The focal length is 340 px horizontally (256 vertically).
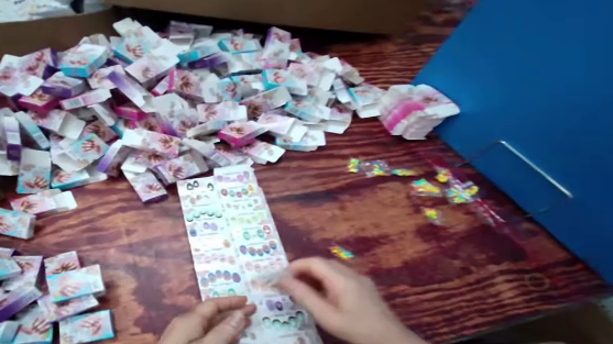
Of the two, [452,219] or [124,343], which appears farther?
[452,219]

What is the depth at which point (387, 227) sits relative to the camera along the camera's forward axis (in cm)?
56.9

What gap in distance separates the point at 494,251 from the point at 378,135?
31.8 centimetres

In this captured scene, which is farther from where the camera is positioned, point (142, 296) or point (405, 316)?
point (405, 316)

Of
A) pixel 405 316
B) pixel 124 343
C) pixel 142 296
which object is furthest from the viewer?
pixel 405 316

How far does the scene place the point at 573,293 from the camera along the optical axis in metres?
0.582

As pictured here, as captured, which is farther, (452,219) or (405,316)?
(452,219)

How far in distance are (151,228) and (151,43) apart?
394mm

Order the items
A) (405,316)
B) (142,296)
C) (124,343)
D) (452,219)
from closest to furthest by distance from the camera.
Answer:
1. (124,343)
2. (142,296)
3. (405,316)
4. (452,219)

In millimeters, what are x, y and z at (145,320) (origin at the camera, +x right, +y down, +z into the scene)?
(-189, 240, 353)

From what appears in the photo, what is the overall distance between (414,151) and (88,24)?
678 mm

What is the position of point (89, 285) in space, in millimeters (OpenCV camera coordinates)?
(-239, 168, 318)

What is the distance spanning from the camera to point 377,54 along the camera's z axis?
940 millimetres

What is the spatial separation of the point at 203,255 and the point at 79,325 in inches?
7.29

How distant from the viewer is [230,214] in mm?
472

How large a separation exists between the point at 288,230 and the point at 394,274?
0.165 meters

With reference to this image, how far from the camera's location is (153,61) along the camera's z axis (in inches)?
20.90

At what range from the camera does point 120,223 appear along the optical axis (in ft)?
1.450

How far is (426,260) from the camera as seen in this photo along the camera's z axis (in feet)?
1.803

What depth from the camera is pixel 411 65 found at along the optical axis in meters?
0.928

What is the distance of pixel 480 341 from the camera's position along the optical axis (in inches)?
27.47

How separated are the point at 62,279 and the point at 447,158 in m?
0.679

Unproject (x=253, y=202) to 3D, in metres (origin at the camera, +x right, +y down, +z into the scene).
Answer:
(-0.077, 0.060, 0.500)
